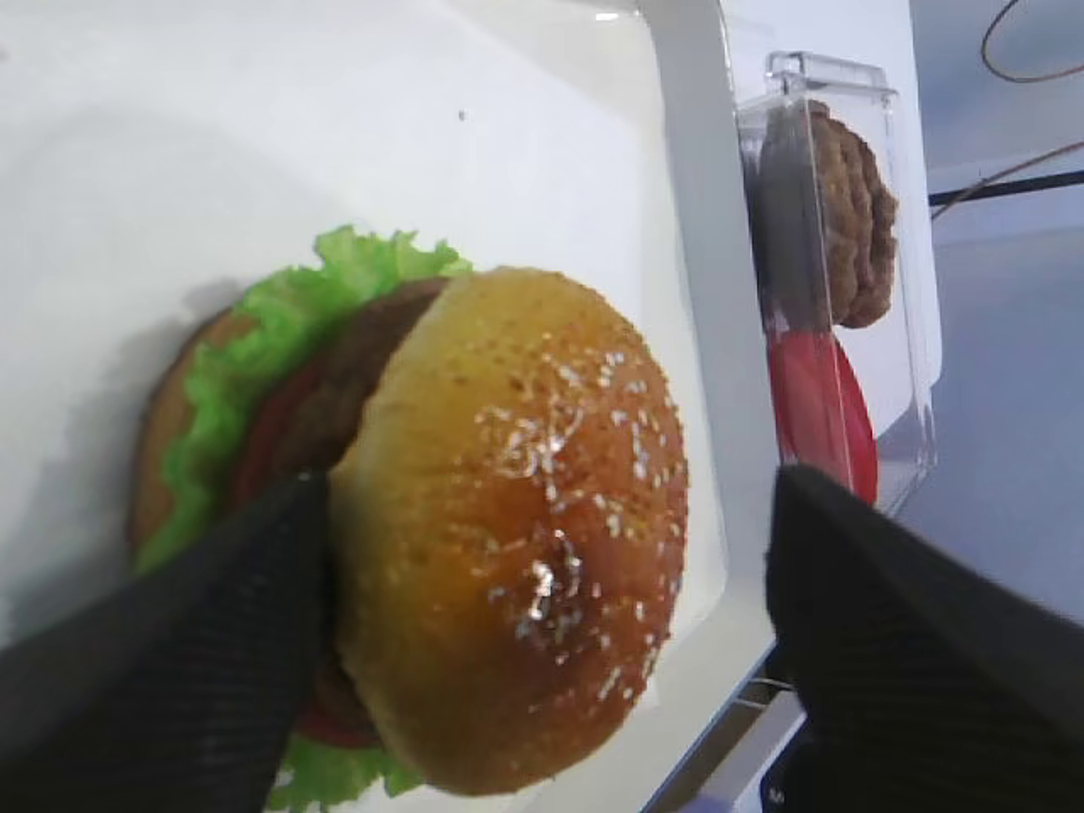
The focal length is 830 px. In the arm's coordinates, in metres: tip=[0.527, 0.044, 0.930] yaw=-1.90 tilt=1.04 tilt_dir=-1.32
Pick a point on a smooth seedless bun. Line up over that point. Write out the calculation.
Smooth seedless bun: pixel (510, 481)
Going straight down, the gripper lands at: (550, 560)
Error right in the image ≈ -0.014 m
Error up in the image ≈ 0.011 m
Image right, in the arm's axes = (cos(yaw), sin(yaw)) = (cos(-1.90), sin(-1.90)) = (-0.323, -0.946)
Image up, in the arm's axes = (-sin(yaw), cos(yaw)) = (0.946, -0.323)
Move = error right · image right + error up · image up = -0.014 · (-0.323, -0.946) + 0.011 · (0.946, -0.323) = (0.015, 0.010) m
New position = tip + move = (0.527, 0.044) + (0.015, 0.010) = (0.542, 0.054) m
Length of the move = √(0.015² + 0.010²) = 0.018 m
Lined up already (within 0.02 m)? 0.018 < 0.02, so yes
